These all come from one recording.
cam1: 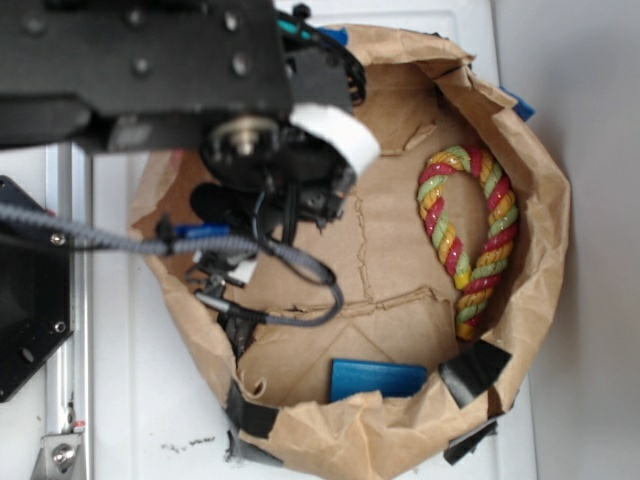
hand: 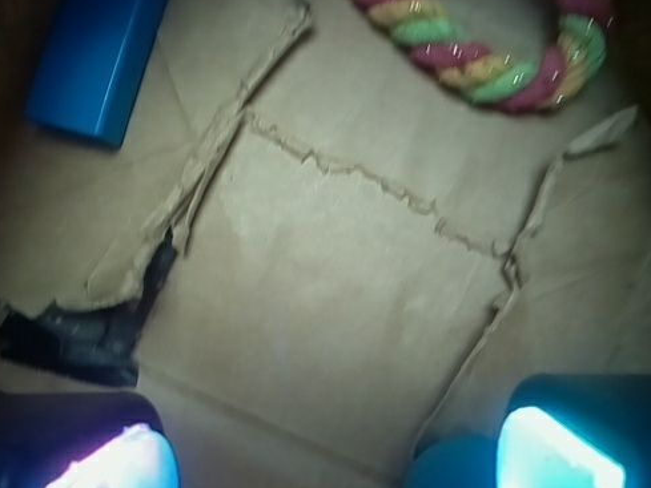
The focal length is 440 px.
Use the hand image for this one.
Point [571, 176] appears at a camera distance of 15.6 centimeters.
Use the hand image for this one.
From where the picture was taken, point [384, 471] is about 14.9 centimeters away.
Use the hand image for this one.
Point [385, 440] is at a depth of 14.9 centimeters.
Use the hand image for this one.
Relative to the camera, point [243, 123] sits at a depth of 15.3 centimeters.
